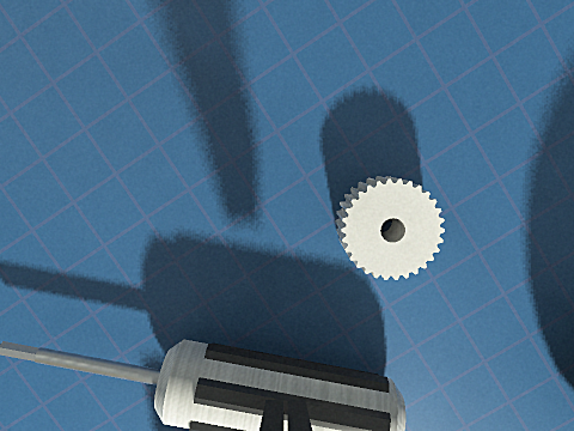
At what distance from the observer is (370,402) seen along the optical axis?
4.42 inches

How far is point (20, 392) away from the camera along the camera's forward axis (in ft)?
0.434

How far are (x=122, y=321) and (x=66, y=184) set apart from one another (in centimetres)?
4.1

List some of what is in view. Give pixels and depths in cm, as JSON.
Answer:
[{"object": "gear", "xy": [401, 237], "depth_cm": 11.2}, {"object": "screwdriver", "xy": [243, 387], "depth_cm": 11.0}]

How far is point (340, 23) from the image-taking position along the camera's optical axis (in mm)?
118

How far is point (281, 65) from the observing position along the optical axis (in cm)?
12.0

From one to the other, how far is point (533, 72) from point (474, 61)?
0.052ft

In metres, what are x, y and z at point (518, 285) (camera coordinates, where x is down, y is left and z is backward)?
(0.019, -0.064, -0.127)

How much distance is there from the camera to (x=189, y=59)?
11.9 centimetres

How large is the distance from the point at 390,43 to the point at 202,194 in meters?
0.064

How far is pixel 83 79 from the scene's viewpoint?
120mm

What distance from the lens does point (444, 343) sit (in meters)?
0.130

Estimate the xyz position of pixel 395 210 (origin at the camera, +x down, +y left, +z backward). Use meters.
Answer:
(-0.001, -0.026, -0.110)

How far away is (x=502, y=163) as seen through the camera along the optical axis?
0.403 ft

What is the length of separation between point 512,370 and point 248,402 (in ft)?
0.252
